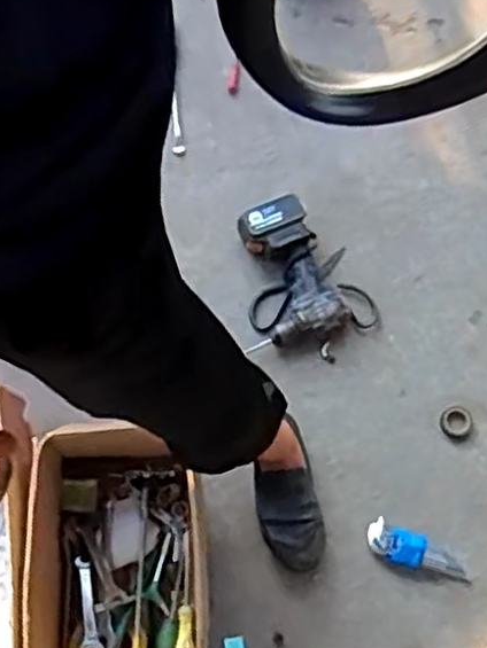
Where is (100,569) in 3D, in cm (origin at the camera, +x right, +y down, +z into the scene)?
(-21.4, 36.9, 118.3)

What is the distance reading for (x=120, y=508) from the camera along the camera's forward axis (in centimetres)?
122.3

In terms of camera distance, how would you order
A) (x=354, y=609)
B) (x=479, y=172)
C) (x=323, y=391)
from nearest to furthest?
1. (x=354, y=609)
2. (x=323, y=391)
3. (x=479, y=172)

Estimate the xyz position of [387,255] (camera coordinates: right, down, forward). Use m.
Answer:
(0.256, -0.121, 1.408)

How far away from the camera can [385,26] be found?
5.174 ft

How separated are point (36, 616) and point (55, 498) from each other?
188mm

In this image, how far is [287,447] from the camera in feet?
4.010

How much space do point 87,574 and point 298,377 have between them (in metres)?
0.458

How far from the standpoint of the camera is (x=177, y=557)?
1.207m

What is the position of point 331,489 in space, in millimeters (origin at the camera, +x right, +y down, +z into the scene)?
(143, 268, 1272)

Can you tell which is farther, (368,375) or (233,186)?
(233,186)

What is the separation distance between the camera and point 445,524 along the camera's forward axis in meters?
1.238

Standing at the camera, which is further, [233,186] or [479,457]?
[233,186]

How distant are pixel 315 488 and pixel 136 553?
0.960 ft

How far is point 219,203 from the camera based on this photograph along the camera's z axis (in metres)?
1.475

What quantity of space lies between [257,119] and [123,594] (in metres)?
0.872

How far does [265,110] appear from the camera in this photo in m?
1.497

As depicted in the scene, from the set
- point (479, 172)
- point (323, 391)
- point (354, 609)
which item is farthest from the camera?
point (479, 172)

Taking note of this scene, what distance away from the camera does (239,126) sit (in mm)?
1499

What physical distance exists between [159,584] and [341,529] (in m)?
0.297

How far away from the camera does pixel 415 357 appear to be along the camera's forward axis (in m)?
1.348

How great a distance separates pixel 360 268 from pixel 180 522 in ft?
1.761

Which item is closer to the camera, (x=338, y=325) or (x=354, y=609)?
(x=354, y=609)
